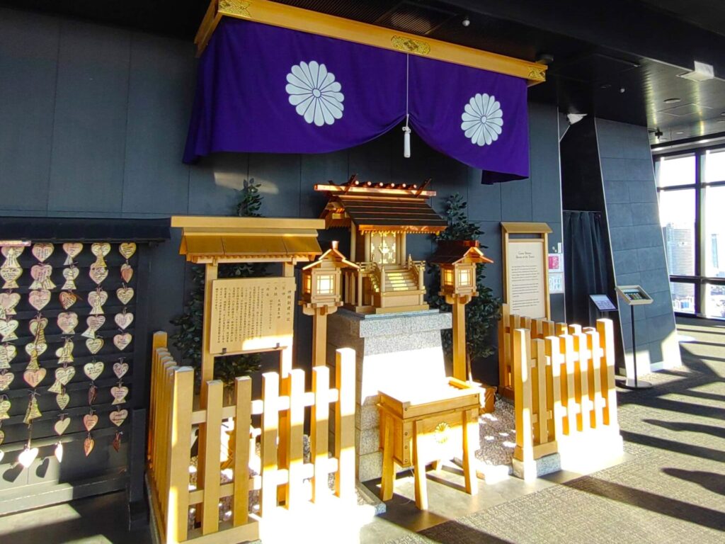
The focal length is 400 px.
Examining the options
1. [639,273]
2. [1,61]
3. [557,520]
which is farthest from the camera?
[639,273]

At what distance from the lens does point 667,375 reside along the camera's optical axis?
5.11 meters

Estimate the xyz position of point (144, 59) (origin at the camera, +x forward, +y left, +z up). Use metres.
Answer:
(3.01, 1.63, 1.59)

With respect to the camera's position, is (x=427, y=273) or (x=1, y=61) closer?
(x=1, y=61)

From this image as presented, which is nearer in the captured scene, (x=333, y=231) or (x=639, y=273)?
(x=333, y=231)

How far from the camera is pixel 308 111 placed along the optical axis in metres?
2.88

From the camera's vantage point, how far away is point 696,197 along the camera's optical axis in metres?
8.58

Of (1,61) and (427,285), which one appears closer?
(1,61)

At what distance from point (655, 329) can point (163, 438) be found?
6.06m

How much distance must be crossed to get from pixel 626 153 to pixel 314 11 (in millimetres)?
4926

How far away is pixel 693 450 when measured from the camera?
305cm

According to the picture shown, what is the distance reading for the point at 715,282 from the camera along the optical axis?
27.8 feet

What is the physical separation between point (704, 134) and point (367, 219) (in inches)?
293

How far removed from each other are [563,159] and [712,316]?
19.4 feet

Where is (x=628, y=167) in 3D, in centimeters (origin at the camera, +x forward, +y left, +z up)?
(564, -373, 146)

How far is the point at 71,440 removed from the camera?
8.45 feet

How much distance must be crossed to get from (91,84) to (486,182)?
3.50 metres

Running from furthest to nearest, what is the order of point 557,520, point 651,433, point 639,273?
point 639,273 > point 651,433 > point 557,520

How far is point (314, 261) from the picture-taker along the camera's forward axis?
2.82 metres

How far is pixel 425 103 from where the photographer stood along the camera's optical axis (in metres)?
3.31

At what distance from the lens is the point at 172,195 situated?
307 cm

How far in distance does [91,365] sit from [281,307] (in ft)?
3.97

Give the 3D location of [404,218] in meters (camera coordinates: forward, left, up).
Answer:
(3.02, -0.32, 0.40)
